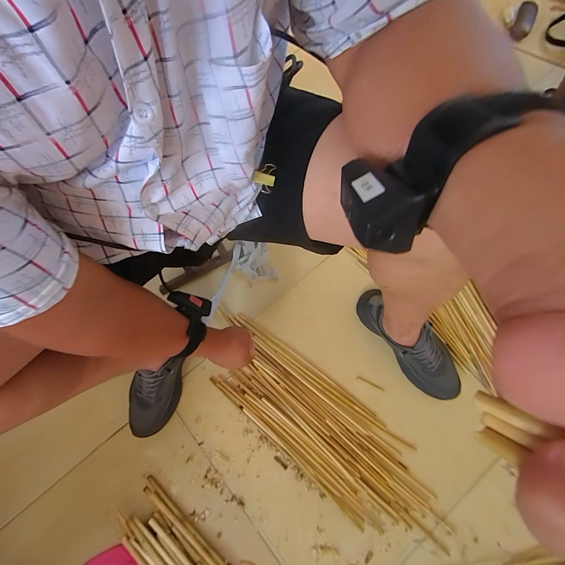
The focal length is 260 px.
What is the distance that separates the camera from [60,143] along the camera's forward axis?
0.16 m

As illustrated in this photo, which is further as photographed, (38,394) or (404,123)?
(38,394)

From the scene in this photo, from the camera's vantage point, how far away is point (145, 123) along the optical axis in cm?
17.9

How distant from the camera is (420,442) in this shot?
0.60 m

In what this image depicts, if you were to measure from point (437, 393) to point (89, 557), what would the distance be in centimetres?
83.3

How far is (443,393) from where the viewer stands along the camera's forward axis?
0.59 meters

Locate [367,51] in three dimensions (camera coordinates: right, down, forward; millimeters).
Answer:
(62, -168, 192)

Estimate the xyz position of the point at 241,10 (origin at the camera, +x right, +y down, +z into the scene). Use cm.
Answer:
(-2.4, -15.7, 15.3)

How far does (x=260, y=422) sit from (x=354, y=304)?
36.2 centimetres

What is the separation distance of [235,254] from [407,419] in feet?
1.89

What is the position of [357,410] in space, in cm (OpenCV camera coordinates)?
(17.6, 29.9, 61.5)

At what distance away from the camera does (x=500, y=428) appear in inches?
4.45

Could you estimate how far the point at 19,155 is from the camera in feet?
0.51

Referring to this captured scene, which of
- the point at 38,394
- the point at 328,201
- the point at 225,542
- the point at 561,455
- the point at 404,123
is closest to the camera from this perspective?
the point at 561,455

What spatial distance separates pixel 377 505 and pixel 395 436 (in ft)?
0.47

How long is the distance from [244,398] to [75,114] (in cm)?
60.0

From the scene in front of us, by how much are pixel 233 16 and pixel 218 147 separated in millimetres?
92

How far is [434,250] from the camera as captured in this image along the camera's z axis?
25.4cm

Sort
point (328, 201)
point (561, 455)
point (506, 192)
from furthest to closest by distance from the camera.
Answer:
1. point (328, 201)
2. point (506, 192)
3. point (561, 455)

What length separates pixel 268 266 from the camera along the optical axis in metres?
0.70

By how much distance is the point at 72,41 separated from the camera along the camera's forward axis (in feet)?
0.43

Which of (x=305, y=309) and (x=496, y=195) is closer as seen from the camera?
(x=496, y=195)

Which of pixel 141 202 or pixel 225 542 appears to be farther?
pixel 225 542
